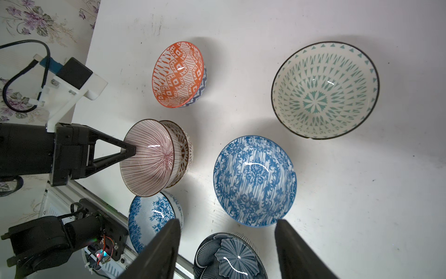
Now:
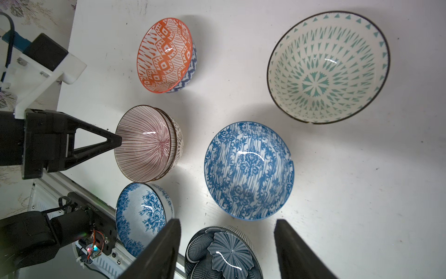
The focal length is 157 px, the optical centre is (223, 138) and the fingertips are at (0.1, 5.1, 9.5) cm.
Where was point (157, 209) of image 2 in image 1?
[166, 215]
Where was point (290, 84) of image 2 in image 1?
[292, 101]
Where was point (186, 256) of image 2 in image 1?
[196, 261]
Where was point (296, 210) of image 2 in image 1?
[299, 218]
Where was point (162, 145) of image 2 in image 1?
[166, 158]
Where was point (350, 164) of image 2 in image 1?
[349, 175]
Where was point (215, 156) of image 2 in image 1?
[223, 166]
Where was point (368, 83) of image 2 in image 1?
[361, 103]
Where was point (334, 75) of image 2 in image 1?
[332, 94]
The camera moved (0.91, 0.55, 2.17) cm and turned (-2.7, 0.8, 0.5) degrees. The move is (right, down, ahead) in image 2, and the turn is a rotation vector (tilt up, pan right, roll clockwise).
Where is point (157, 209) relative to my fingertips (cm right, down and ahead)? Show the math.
In image 1: (166, 215)
Lens distortion: small
Corrected for the turn = (166, 215) rotated by (2.7, -0.8, -0.5) degrees = (165, 207)
Disparity in x = 165 − 157 = 8 px, too small to triangulate
Depth ≈ 30.9 cm
Right of the camera ≈ -13.1 cm
Down from the camera ≈ 13.1 cm
From the fingertips = (right, down, depth) − fingertips = (-13.1, 13.1, 30.9) − (0.1, 5.1, 9.5) = (-13.2, 8.0, 21.4) cm
Is that point where the fingertips would close? no
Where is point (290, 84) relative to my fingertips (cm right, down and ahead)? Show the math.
In image 1: (292, 101)
Lens distortion: small
Corrected for the turn = (292, 101) rotated by (2.7, -0.8, -0.5) degrees = (290, 93)
Disparity in y = 93 − 84 = 9 px, too small to triangulate
Depth ≈ 22.8 cm
Right of the camera ≈ 9.8 cm
Down from the camera ≈ -7.4 cm
From the fingertips = (right, down, depth) − fingertips = (9.8, -7.4, 22.8) − (0.1, 5.1, 9.5) = (9.7, -12.5, 13.3) cm
Is that point where the fingertips would close? no
